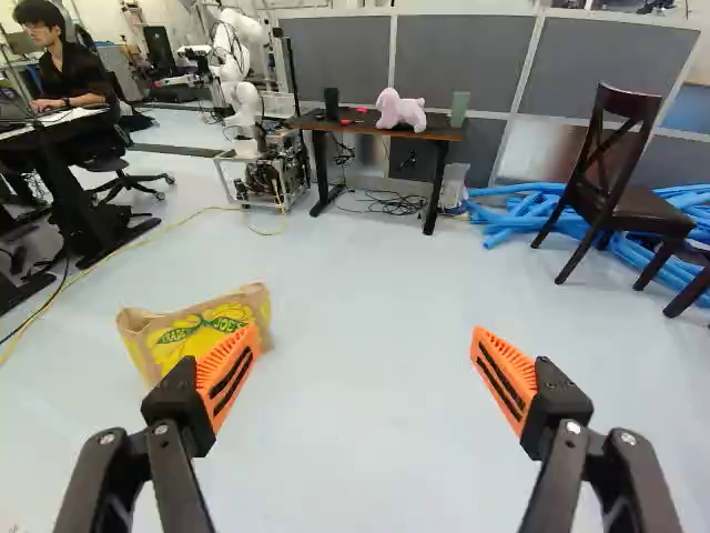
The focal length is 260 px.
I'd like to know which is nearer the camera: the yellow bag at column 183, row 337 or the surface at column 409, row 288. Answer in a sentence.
Between the yellow bag at column 183, row 337 and the surface at column 409, row 288, the one more in the foreground is the yellow bag at column 183, row 337.
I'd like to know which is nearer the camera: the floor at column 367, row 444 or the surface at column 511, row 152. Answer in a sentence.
Between the floor at column 367, row 444 and the surface at column 511, row 152, the one more in the foreground is the floor at column 367, row 444.
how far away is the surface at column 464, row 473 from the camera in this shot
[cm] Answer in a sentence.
The surface at column 464, row 473 is at a depth of 79 cm.
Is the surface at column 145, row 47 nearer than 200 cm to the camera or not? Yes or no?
No.
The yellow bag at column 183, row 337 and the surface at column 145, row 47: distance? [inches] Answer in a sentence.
Between the yellow bag at column 183, row 337 and the surface at column 145, row 47, the distance is 312 in.
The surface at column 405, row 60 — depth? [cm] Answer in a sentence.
The distance from the camera to the surface at column 405, row 60 is 175 cm.
